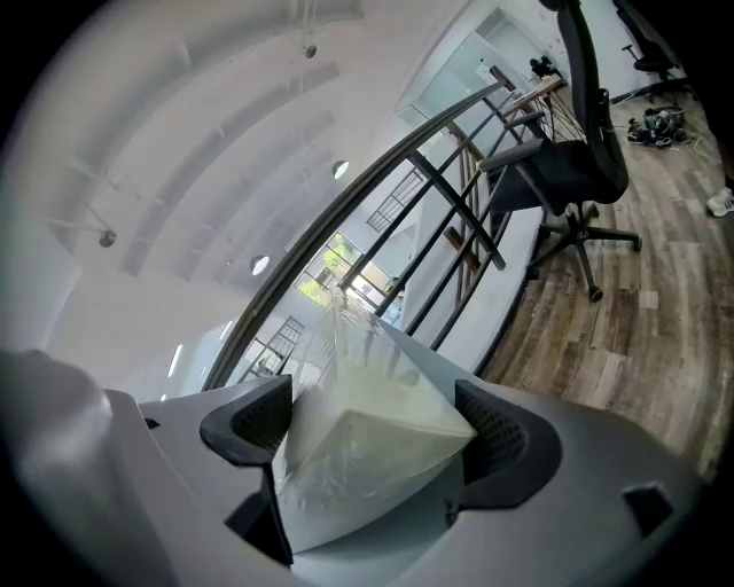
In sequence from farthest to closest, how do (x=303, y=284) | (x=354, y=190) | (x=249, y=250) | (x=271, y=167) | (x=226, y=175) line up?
(x=303, y=284)
(x=249, y=250)
(x=271, y=167)
(x=226, y=175)
(x=354, y=190)

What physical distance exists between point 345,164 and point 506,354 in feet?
15.255

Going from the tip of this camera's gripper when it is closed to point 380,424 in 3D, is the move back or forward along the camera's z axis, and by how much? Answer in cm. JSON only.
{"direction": "back", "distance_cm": 6.1}

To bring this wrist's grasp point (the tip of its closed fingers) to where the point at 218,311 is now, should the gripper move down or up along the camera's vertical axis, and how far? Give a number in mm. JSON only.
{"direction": "down", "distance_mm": 325}

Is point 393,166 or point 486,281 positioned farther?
point 486,281

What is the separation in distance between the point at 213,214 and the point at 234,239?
937 millimetres

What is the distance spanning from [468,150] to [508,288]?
3.309 metres

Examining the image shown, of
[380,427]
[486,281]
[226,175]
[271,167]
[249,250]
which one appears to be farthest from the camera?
[249,250]

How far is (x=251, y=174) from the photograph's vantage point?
2719 mm

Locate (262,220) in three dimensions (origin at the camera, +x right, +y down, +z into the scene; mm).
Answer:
(-2755, -1952, 3901)

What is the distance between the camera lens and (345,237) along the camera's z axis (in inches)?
260.92

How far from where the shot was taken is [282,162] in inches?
122.72

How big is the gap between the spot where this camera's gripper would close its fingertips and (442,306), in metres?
2.685

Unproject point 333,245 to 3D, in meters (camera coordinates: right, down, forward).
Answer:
(-1.363, -1.950, 6.589)

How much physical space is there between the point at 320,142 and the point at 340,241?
3.593m

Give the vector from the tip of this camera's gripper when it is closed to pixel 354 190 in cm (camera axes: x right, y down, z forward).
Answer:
(-4.1, -43.9, 47.5)

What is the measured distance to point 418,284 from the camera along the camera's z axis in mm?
2412

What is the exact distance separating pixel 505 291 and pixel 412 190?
502.5 cm

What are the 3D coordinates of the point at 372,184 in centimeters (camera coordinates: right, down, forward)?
(1.7, -43.4, 60.6)

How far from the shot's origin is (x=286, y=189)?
3857mm

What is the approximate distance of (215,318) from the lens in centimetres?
314.8

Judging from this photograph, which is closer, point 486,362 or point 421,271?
point 486,362

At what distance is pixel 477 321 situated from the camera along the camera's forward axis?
846 millimetres

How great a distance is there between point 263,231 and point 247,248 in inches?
25.25

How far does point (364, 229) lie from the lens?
6739 mm

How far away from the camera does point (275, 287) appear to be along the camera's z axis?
0.539 m

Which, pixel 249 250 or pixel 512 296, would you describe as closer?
pixel 512 296
